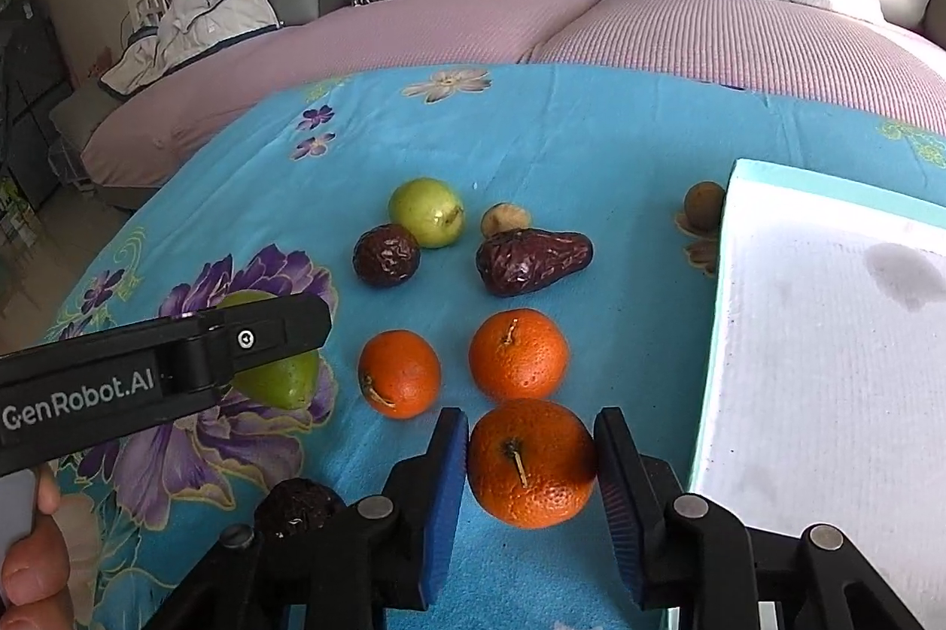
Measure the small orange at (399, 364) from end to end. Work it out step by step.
True span ≈ 3.5 cm
Opposite edges: (399, 329), (399, 419)
Apparent span = 419 − 329 = 90 px
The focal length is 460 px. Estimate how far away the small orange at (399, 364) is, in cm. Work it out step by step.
Distance from the camera = focal length × true span ÷ apparent span = 460 × 3.5 ÷ 90 = 17.9 cm
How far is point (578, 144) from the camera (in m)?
0.300
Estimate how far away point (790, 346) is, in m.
0.175
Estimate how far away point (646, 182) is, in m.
0.266
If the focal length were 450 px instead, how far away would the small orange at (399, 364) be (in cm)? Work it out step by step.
Distance from the camera = focal length × true span ÷ apparent span = 450 × 3.5 ÷ 90 = 17.5 cm
